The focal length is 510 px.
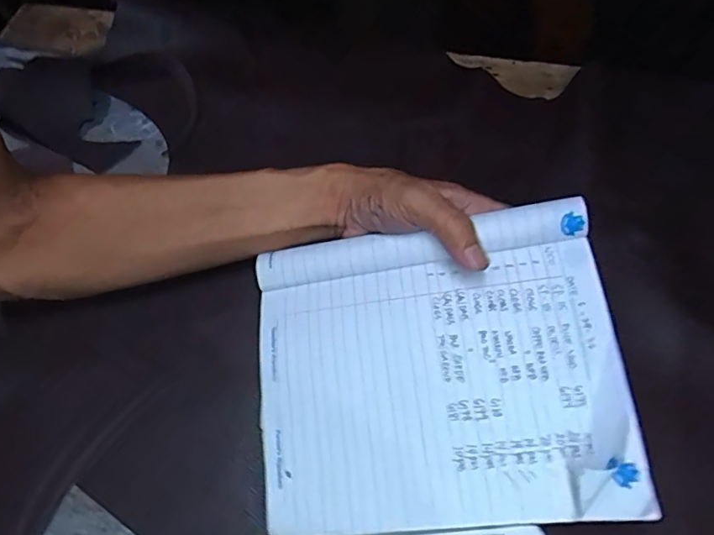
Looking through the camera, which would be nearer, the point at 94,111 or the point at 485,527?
the point at 485,527

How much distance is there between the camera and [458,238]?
0.303 meters

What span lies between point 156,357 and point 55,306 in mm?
81

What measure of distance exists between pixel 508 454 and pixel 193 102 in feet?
1.265

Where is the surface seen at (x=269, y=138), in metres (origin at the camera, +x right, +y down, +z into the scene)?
(-0.081, -0.119, 0.464)

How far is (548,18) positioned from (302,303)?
113.9 cm

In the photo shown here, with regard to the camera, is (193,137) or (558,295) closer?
(558,295)

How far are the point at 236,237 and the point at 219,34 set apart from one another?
266mm

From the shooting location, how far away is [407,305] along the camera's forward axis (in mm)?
327

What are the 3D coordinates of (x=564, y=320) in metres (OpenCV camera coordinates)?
(0.119, 0.030, 0.310)

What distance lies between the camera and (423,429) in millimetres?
311

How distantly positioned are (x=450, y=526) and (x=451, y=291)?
5.25 inches

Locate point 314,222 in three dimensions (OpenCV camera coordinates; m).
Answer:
(-0.030, -0.031, 0.349)

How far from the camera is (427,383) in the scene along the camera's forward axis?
315mm

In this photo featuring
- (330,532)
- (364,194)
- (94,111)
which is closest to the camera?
(330,532)

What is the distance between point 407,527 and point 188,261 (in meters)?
0.215

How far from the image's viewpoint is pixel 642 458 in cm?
29.1

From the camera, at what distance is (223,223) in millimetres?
344

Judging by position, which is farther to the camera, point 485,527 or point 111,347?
point 111,347

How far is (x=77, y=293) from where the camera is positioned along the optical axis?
1.080ft

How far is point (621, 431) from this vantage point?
0.966ft

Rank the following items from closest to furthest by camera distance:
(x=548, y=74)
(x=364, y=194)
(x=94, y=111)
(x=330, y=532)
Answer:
1. (x=330, y=532)
2. (x=364, y=194)
3. (x=94, y=111)
4. (x=548, y=74)

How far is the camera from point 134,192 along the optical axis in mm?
329
